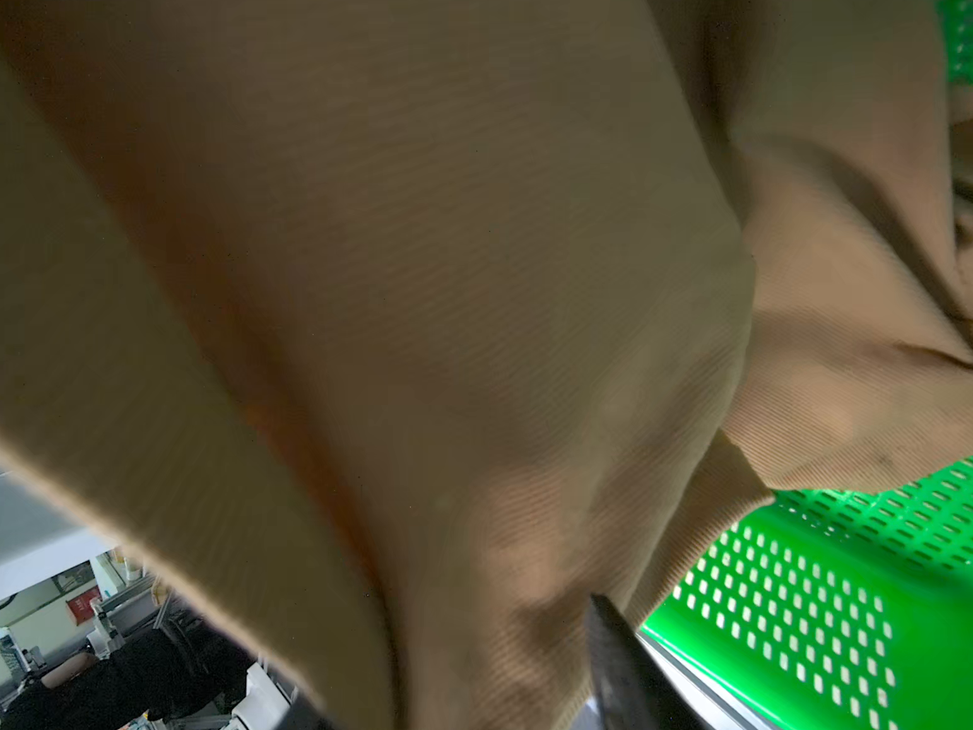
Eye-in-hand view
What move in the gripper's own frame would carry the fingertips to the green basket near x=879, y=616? right by 0.205 m, down by 0.111 m and forward by 0.082 m
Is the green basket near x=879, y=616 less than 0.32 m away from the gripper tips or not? yes
